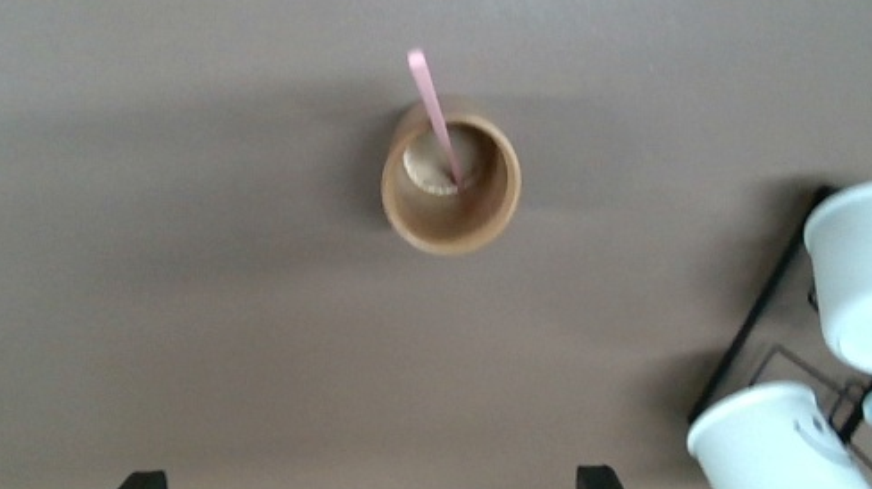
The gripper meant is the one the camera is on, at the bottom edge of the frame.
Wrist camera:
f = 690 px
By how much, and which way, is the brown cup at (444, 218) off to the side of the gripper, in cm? right 2.9cm
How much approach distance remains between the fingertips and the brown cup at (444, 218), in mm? 322mm
